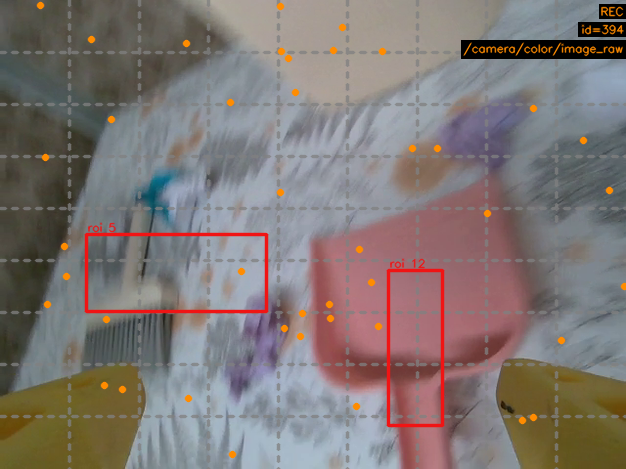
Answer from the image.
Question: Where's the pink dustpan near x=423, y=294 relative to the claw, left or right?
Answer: right

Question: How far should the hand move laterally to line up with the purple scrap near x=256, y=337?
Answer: 46mm left

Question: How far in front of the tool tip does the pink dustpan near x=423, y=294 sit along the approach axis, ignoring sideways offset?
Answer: 147mm

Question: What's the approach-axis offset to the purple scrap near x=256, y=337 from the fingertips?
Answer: 164mm

